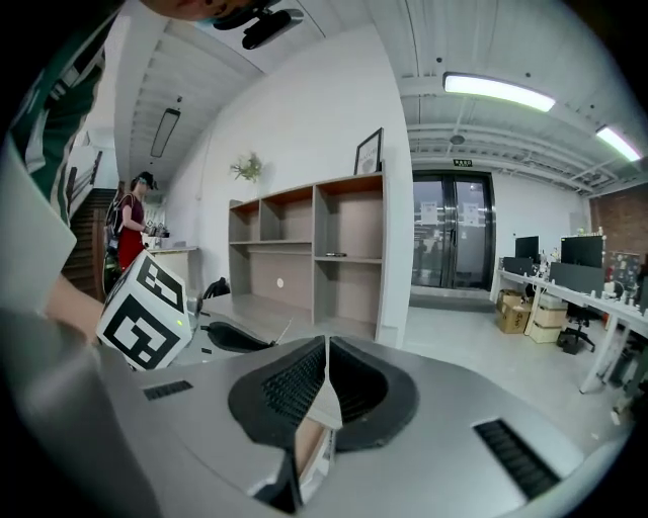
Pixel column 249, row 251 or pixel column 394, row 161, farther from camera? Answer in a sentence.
Of pixel column 249, row 251 and pixel column 394, row 161, the one with the larger depth is pixel column 249, row 251.

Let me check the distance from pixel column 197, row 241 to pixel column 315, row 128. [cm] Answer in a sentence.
A straight line from pixel column 197, row 241 to pixel column 315, row 128 would be 165.7 centimeters long.

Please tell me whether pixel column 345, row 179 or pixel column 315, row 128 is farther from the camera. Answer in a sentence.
Ranking pixel column 345, row 179 and pixel column 315, row 128 by depth, the farther comes out as pixel column 315, row 128.

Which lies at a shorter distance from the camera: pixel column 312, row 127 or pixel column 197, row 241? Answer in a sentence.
Looking at pixel column 312, row 127 and pixel column 197, row 241, the camera sits closer to pixel column 312, row 127.

